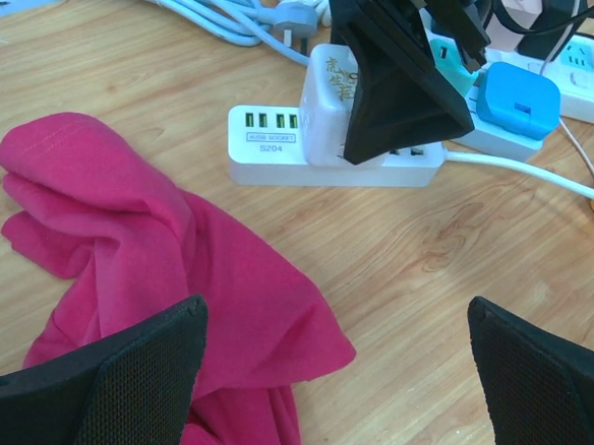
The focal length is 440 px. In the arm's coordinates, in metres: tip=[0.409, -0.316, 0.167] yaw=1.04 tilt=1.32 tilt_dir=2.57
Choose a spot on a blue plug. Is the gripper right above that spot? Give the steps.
Blue plug: pixel (519, 97)
Spot straight below the gripper: (305, 360)
Offset right in the picture ≈ 0.161 m
Offset up in the picture ≈ 0.217 m
Picture right, in the arm's axes = (cos(yaw), sin(yaw)) = (cos(1.04), sin(1.04)) = (0.506, 0.862)
Picture up, in the arm's axes = (-sin(yaw), cos(yaw)) = (-0.862, 0.506)
Move = offset right × picture right + offset up × picture up = 0.161 × (0.506, 0.862) + 0.217 × (-0.862, 0.506) = (-0.106, 0.249) m
New position = tip + move = (0.409, -0.316) + (-0.106, 0.249) = (0.303, -0.067) m
Distance to move = √((-0.106)² + 0.249²) = 0.271 m
Lined up (within 0.02 m)? 0.271 ≥ 0.02, so no
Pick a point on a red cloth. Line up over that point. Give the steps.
Red cloth: pixel (163, 264)
Spot straight below the gripper: (305, 360)
Offset right in the picture ≈ -0.072 m
Offset up in the picture ≈ 0.032 m
Picture right, in the arm's axes = (cos(yaw), sin(yaw)) = (cos(1.04), sin(1.04)) = (0.506, 0.862)
Picture up, in the arm's axes = (-sin(yaw), cos(yaw)) = (-0.862, 0.506)
Move = offset right × picture right + offset up × picture up = -0.072 × (0.506, 0.862) + 0.032 × (-0.862, 0.506) = (-0.064, -0.046) m
New position = tip + move = (0.409, -0.316) + (-0.064, -0.046) = (0.345, -0.362) m
Distance to move = √((-0.064)² + (-0.046)²) = 0.079 m
Lined up to begin with (within 0.02 m)? 0.079 ≥ 0.02, so no
